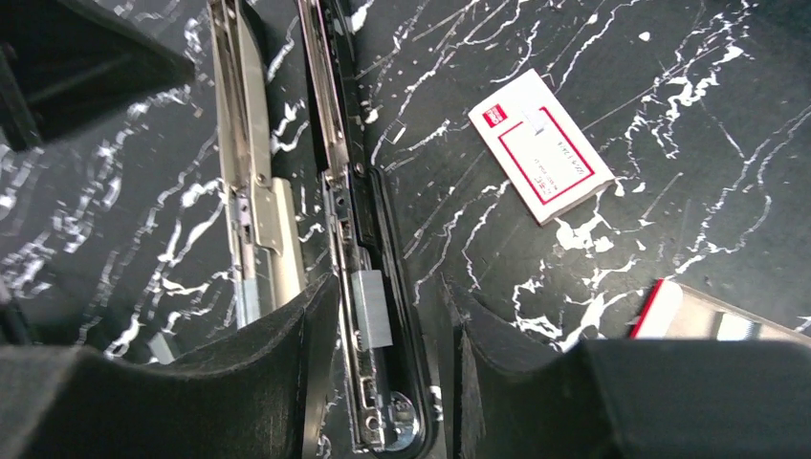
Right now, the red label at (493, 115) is one hundred eleven millimetres from the gripper tips.
